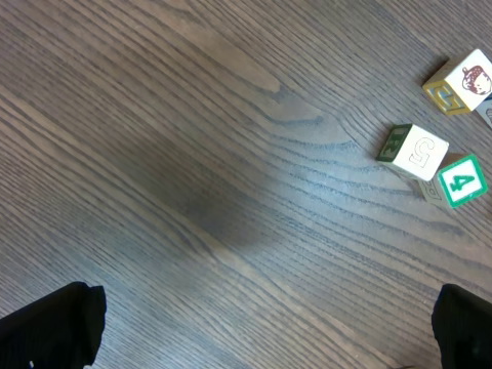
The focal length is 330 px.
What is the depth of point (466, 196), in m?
0.230
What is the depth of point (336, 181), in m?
0.255
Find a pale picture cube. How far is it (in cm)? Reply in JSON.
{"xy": [413, 152], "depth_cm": 22.5}
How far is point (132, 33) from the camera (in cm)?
23.5
